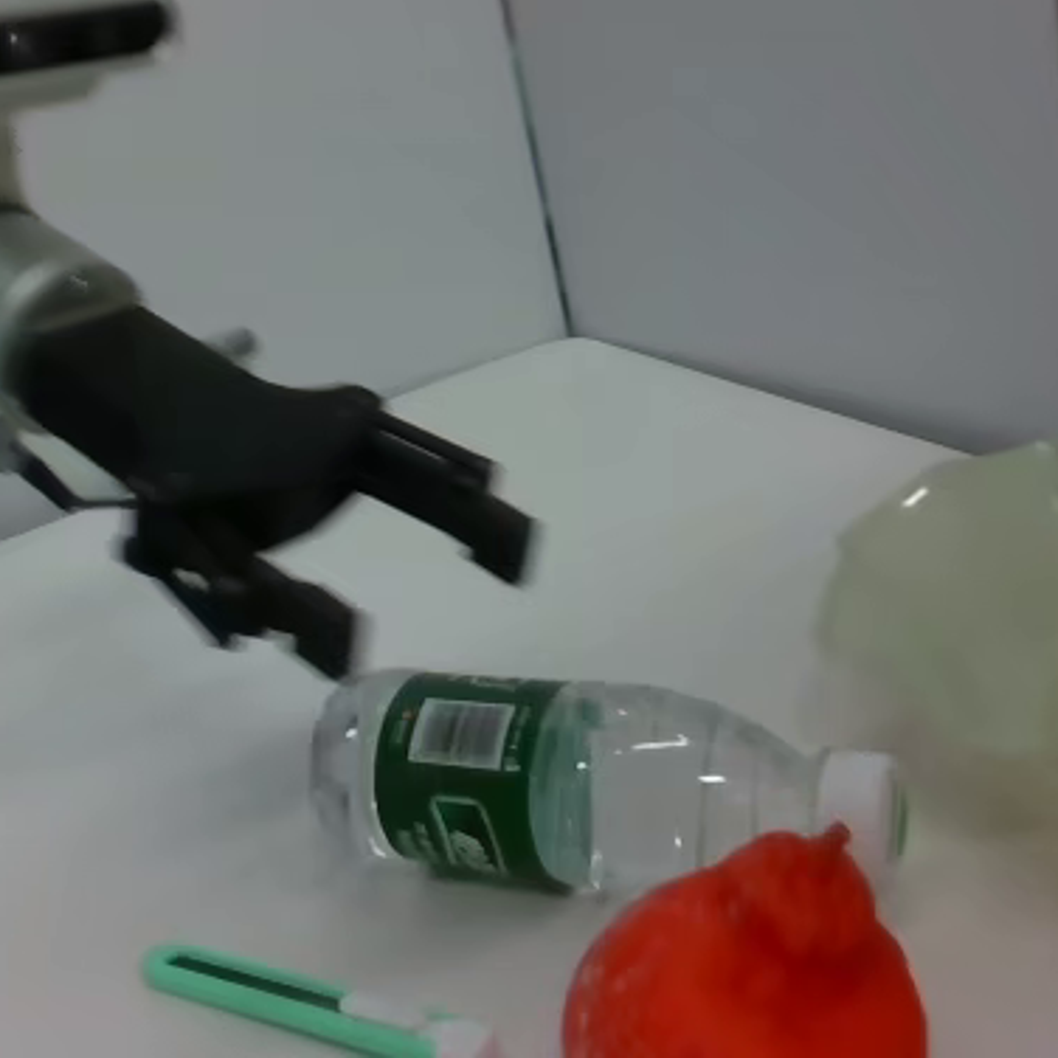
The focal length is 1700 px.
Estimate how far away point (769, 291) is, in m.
0.869
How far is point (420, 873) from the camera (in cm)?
54.9
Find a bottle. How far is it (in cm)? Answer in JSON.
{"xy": [566, 789], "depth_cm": 49.5}
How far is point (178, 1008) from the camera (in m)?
0.511
